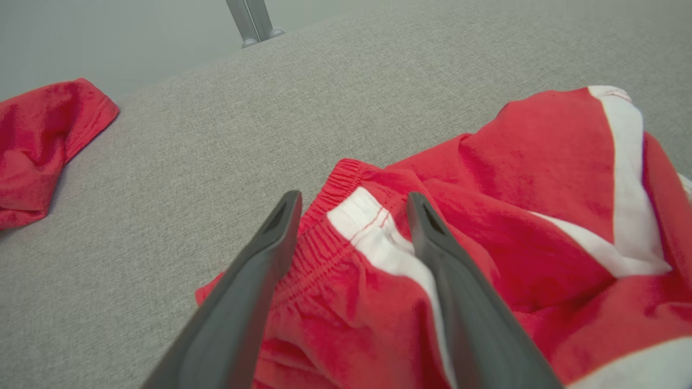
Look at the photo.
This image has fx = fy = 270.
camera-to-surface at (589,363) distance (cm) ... 8
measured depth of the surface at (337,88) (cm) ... 24
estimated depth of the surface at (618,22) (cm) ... 27
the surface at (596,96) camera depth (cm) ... 16
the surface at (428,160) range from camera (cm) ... 16
